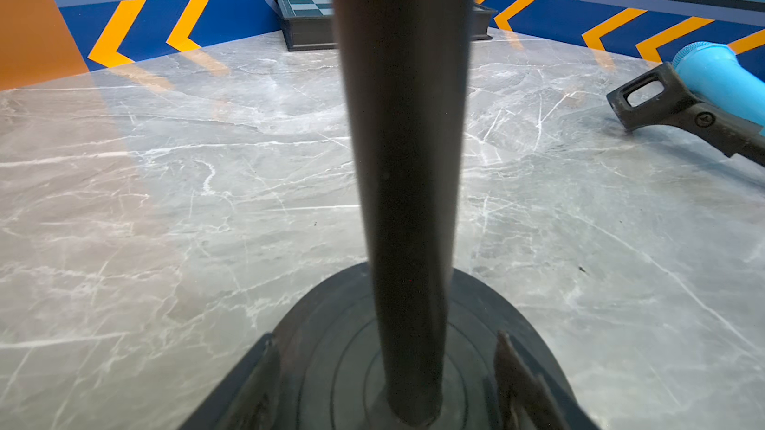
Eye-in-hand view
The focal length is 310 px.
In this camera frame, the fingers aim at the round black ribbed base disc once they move down.
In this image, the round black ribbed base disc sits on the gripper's left.
